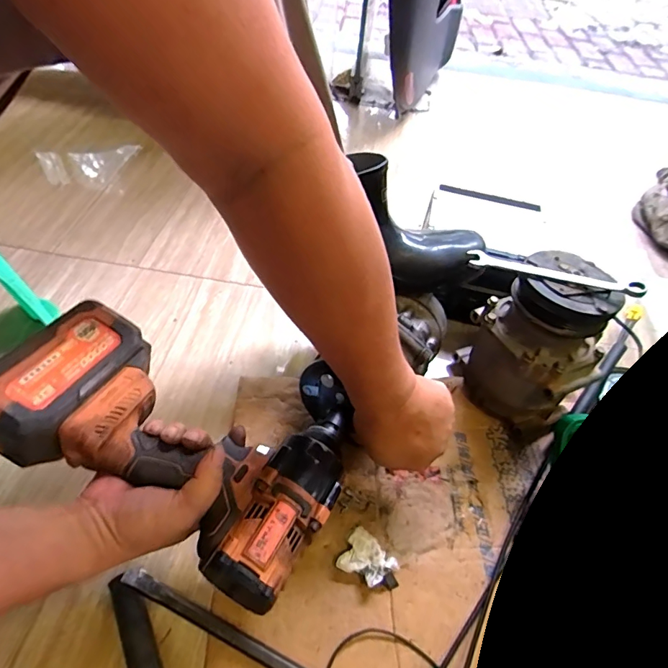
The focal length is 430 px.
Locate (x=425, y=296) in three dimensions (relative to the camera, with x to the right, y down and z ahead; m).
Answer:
(0.114, -0.046, 0.545)

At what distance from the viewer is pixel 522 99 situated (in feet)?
4.211

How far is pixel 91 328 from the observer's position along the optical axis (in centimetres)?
36.7

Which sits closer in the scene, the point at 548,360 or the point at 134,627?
the point at 134,627

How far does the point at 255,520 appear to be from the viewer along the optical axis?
1.099 feet

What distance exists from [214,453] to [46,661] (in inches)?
10.00

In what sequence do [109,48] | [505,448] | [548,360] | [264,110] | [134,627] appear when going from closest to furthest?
[109,48] < [264,110] < [134,627] < [548,360] < [505,448]

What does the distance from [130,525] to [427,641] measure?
0.963 ft

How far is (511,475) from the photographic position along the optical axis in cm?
52.0

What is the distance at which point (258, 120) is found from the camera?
0.198 m

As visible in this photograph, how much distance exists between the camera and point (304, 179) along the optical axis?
218 millimetres

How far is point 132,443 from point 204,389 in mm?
208

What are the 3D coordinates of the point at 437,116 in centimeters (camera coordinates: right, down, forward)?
(31.0, -65.3, 130.4)

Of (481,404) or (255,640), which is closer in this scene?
(255,640)

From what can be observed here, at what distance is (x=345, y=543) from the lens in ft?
1.491

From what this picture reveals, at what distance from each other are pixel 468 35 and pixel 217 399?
7.019 feet

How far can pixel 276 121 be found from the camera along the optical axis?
20.1 cm

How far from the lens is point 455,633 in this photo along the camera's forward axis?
16.24 inches

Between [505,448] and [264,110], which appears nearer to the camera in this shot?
[264,110]

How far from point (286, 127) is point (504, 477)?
1.542 ft

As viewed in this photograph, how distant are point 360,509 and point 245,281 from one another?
387 mm

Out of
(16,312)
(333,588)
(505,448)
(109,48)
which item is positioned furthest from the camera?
(16,312)

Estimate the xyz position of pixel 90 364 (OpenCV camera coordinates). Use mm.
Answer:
(-197, 25, 352)
